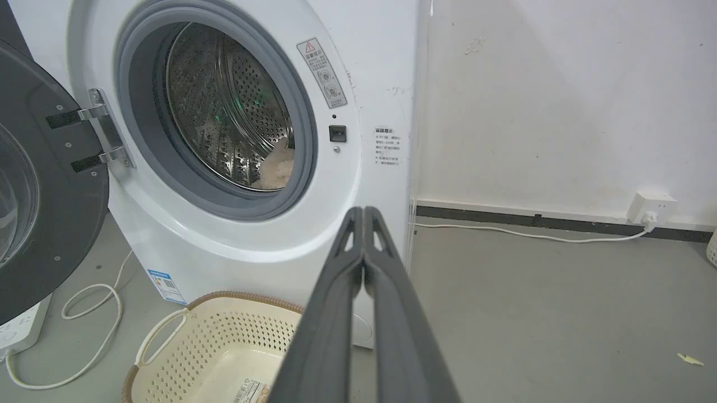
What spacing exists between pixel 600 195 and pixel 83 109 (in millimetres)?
1228

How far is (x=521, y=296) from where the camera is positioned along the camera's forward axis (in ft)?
2.265

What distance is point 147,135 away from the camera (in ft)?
1.510

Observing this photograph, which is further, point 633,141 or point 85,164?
point 633,141

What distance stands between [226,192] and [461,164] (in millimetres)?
681

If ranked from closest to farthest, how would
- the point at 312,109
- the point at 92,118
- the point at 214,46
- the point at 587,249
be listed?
the point at 312,109, the point at 92,118, the point at 214,46, the point at 587,249

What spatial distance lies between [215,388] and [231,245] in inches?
11.47

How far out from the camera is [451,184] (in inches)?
35.89

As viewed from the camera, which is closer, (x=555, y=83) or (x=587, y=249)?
(x=555, y=83)

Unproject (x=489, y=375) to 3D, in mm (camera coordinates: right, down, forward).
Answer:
(268, 354, 539)

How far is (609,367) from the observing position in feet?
1.736

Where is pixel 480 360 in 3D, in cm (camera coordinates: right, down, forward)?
(26.1, 33.9, 56.5)

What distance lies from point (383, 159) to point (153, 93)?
427mm

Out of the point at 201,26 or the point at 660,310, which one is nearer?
the point at 201,26

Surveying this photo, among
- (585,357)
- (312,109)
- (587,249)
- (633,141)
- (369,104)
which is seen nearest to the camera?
(369,104)

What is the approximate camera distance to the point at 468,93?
0.763 metres

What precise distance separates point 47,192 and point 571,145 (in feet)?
3.754

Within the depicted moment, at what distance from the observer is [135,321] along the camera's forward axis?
0.684 meters

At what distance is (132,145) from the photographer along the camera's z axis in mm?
472

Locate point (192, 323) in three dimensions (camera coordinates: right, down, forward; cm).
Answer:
(-32.5, 24.7, 53.4)

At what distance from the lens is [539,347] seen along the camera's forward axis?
1.896ft

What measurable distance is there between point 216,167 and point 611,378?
90.8 cm

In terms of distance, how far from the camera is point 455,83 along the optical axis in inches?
29.97
